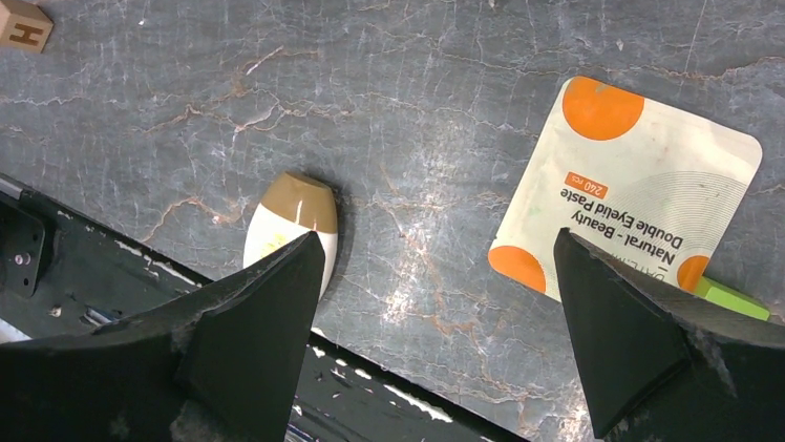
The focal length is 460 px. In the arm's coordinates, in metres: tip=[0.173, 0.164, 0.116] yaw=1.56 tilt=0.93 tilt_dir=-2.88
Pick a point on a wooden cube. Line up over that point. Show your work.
Wooden cube: pixel (26, 24)
Going straight down, the gripper lands at: (504, 221)
Offset right in the picture ≈ -0.377 m
Offset up in the picture ≈ 0.146 m
Picture right, in the arm's axes = (cos(yaw), sin(yaw)) = (cos(1.56), sin(1.56)) = (0.011, 1.000)
Picture up, in the arm's axes = (-sin(yaw), cos(yaw)) = (-1.000, 0.011)
Move = offset right * picture right + offset up * picture up = -0.377 * (0.011, 1.000) + 0.146 * (-1.000, 0.011) = (-0.150, -0.375) m
New position = tip + move = (0.173, 0.164) + (-0.150, -0.375) = (0.023, -0.211) m
Distance to move = sqrt((-0.150)^2 + (-0.375)^2) = 0.404 m
Lined up already (within 0.02 m)? 0.404 >= 0.02, so no
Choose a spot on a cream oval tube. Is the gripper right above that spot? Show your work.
Cream oval tube: pixel (295, 211)
Going straight down, the gripper lands at: (504, 221)
Offset right in the picture ≈ -0.120 m
Offset up in the picture ≈ 0.004 m
Picture right, in the arm's axes = (cos(yaw), sin(yaw)) = (cos(1.56), sin(1.56)) = (0.011, 1.000)
Picture up, in the arm's axes = (-sin(yaw), cos(yaw)) = (-1.000, 0.011)
Move = offset right * picture right + offset up * picture up = -0.120 * (0.011, 1.000) + 0.004 * (-1.000, 0.011) = (-0.005, -0.120) m
New position = tip + move = (0.173, 0.164) + (-0.005, -0.120) = (0.168, 0.044) m
Distance to move = sqrt((-0.005)^2 + (-0.120)^2) = 0.120 m
Lined up (within 0.02 m)? 0.120 >= 0.02, so no
